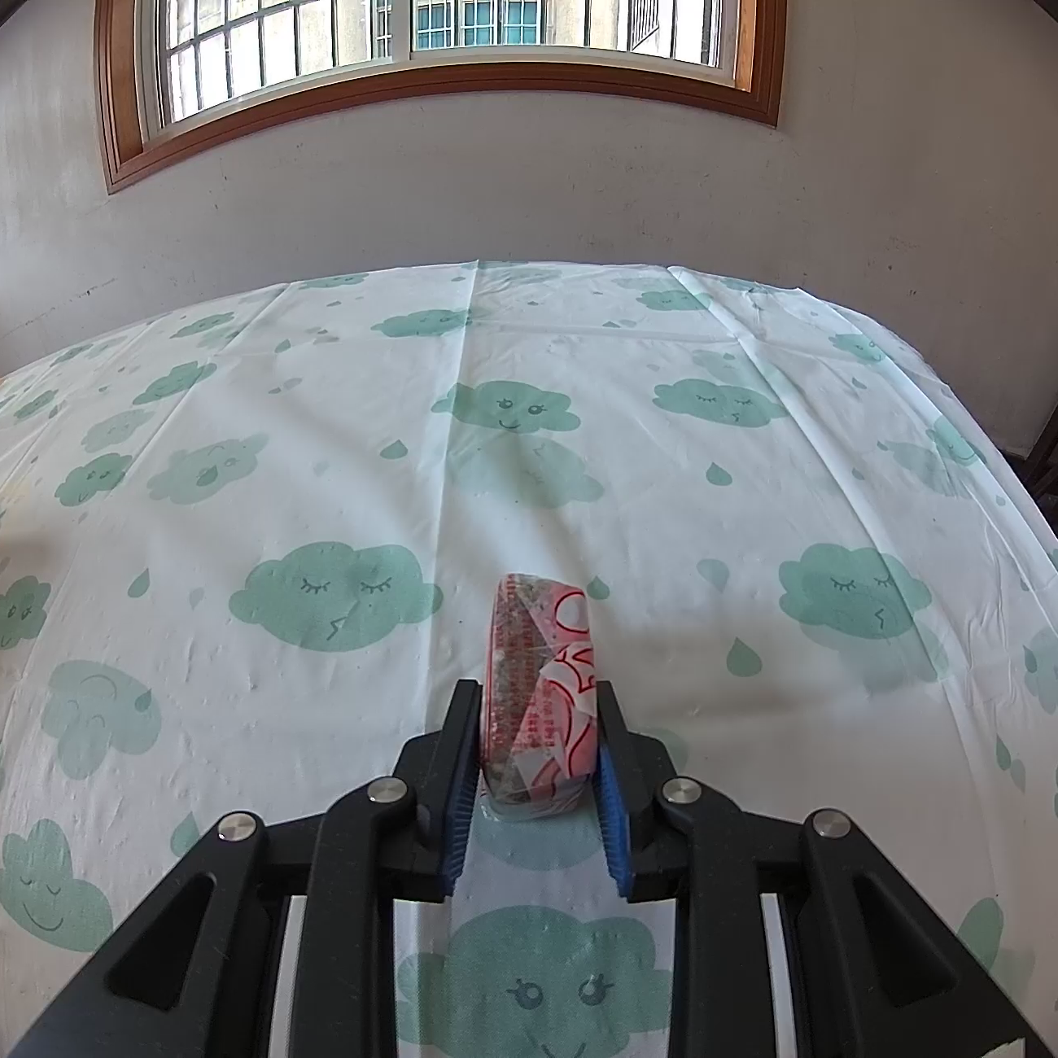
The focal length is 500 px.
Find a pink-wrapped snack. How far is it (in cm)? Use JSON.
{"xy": [539, 677], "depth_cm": 10.1}
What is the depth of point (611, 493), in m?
0.185
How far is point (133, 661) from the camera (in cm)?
13.1
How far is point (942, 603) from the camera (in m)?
0.150
